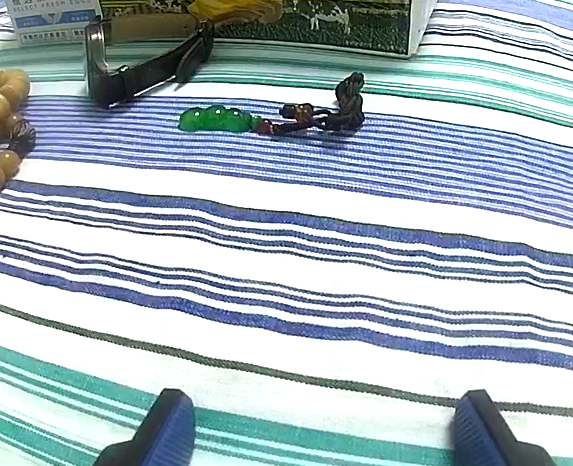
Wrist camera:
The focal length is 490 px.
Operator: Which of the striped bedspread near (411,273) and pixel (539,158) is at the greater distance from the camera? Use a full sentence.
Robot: As for the striped bedspread near (411,273) and pixel (539,158), the farther away is pixel (539,158).
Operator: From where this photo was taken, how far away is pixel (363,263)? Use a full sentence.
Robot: Pixel (363,263) sits 0.148 m from the camera.
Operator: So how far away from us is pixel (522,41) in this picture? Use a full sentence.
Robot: Looking through the camera, pixel (522,41) is about 0.252 m away.
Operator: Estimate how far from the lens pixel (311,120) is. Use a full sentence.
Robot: Relative to the camera, pixel (311,120) sits at a depth of 0.194 m.
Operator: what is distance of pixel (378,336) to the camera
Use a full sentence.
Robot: From the viewpoint of this photo, pixel (378,336) is 0.130 m away.
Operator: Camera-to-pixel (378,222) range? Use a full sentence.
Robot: The z-distance from the camera to pixel (378,222) is 0.159 m.
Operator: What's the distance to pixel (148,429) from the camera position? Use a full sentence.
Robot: Judging by eye, pixel (148,429) is 0.095 m from the camera.
